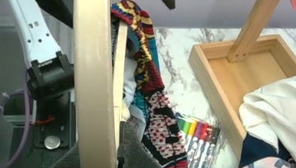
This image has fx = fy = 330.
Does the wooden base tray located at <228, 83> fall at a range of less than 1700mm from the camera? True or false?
true
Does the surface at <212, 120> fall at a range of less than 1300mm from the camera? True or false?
true
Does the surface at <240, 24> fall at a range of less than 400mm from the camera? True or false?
false
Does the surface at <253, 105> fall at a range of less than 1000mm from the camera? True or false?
true
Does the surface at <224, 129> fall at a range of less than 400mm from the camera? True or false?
false
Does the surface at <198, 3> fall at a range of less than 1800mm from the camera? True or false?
true
